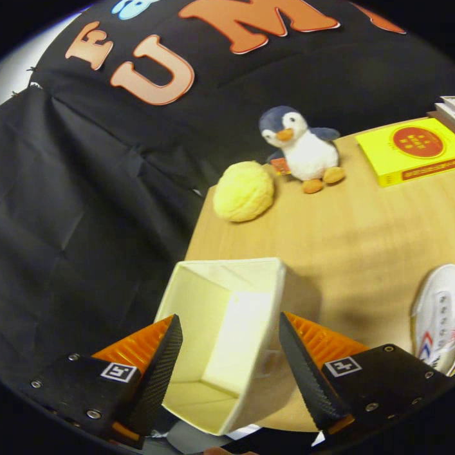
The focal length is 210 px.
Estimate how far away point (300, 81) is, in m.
0.420
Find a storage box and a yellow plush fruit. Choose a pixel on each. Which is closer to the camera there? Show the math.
Storage box: pixel (232, 386), depth ≈ 29.5 cm
Yellow plush fruit: pixel (242, 196), depth ≈ 46.0 cm
Comparison: 29.5 < 46.0
Closer to the camera: storage box
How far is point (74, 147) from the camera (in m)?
0.724
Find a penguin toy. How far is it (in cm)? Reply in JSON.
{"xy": [309, 150], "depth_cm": 38.8}
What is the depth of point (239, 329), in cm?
36.3
